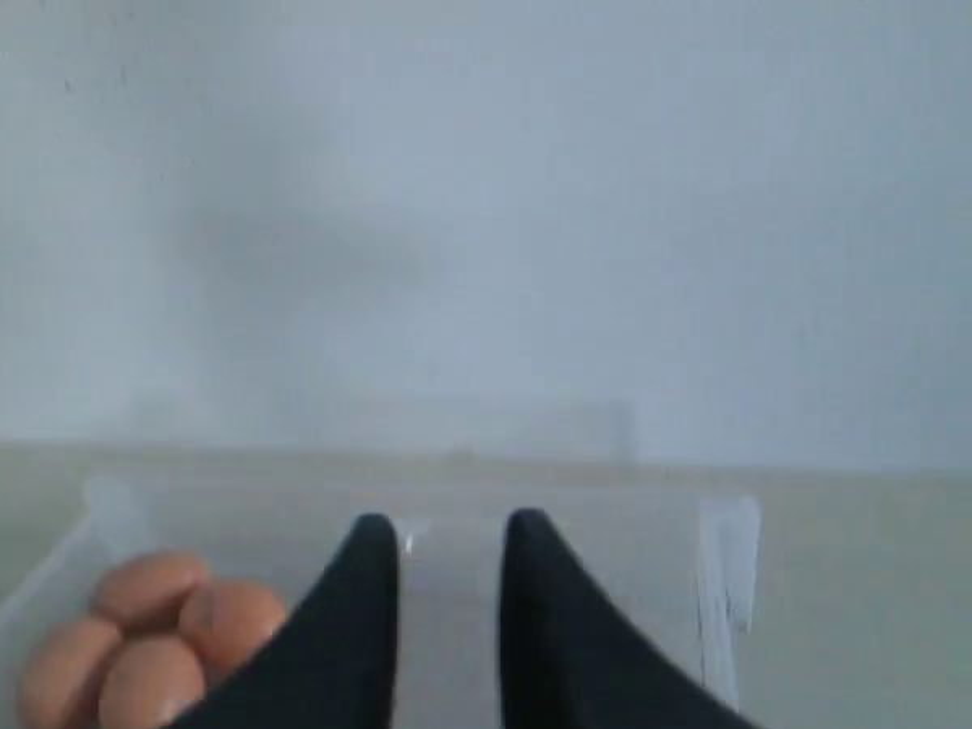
Operator: Robot, how far forward along the approach axis is the eggs at (146,648) from your fingertips? (in millimetres)
Robot: 184
Operator: how far up or down should you move the gripper, in its own frame, to line up on the eggs at (146,648)? (in millimetres)
Robot: down by 170
Operator: Which way should the end effector shift to line up with the eggs at (146,648), left or right?
Robot: left
